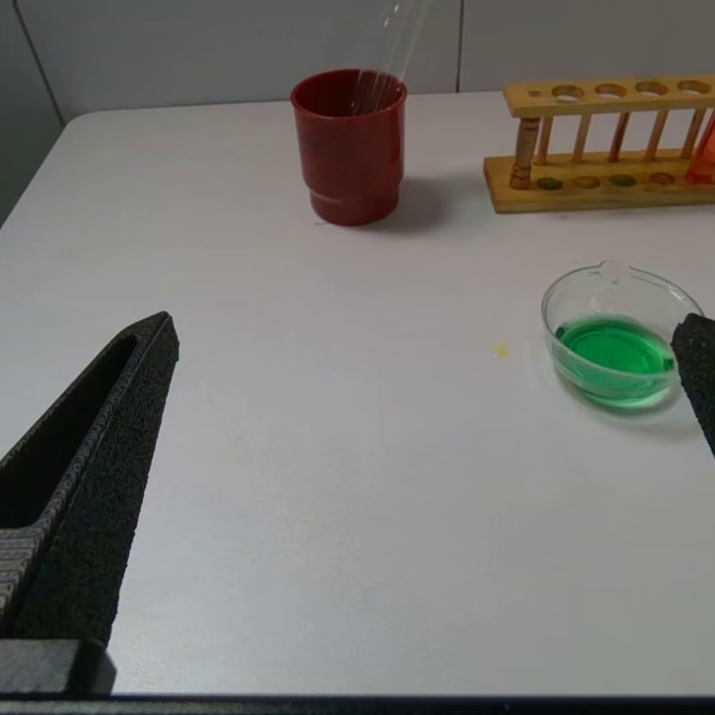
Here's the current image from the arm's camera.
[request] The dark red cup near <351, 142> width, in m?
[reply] The dark red cup near <351, 142>: about 0.073 metres.
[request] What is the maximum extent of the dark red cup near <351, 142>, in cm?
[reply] 11.5 centimetres.
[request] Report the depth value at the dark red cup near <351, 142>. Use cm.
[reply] Maybe 43.3 centimetres.
